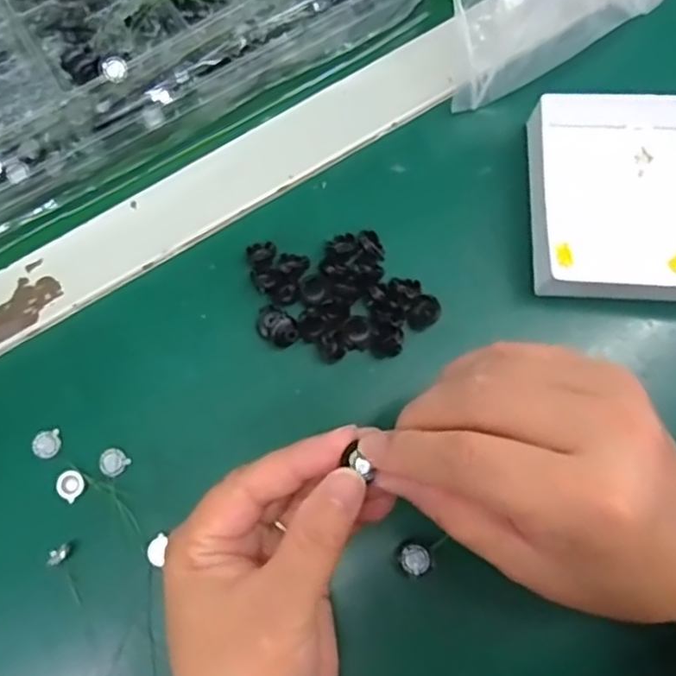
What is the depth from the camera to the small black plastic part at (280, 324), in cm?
32.7
